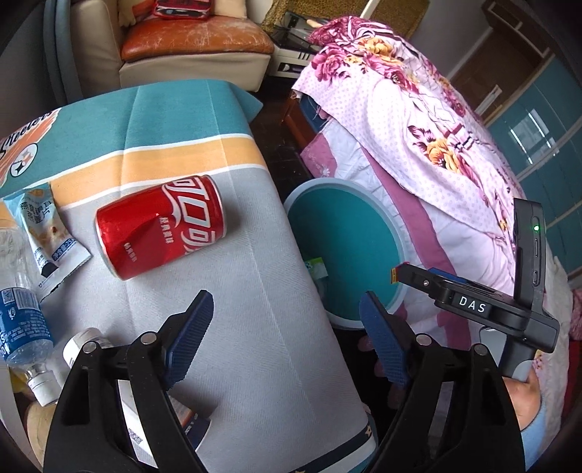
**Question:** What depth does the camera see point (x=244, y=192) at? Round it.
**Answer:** 0.22 metres

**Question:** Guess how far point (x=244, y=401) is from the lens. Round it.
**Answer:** 0.14 metres

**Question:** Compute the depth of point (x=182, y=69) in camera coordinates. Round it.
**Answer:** 0.62 metres

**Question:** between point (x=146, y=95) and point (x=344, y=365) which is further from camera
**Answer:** point (x=146, y=95)

